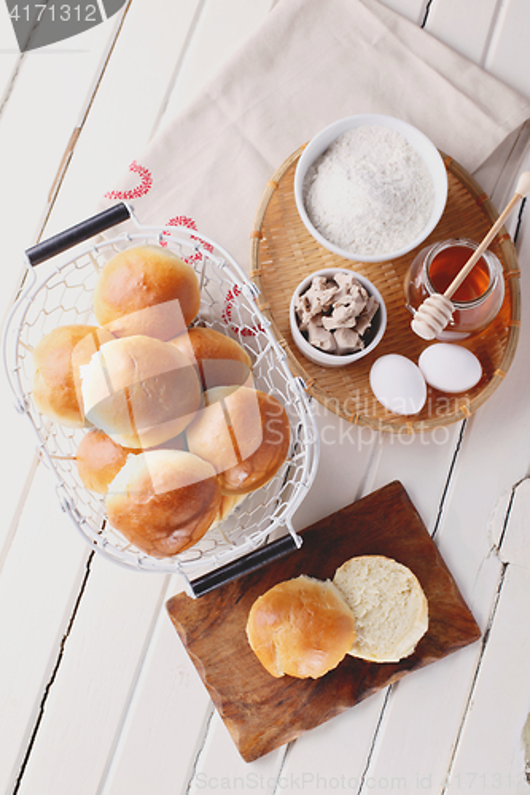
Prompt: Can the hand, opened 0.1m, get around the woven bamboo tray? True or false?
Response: false

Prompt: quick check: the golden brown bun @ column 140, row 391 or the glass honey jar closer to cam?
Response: the golden brown bun

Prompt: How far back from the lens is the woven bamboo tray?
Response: roughly 0.718m

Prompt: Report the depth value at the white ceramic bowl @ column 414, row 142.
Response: roughly 0.712m

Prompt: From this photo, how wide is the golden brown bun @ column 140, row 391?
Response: roughly 0.087m

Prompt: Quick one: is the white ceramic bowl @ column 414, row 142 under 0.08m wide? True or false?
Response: false

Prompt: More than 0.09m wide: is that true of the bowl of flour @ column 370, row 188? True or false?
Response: true

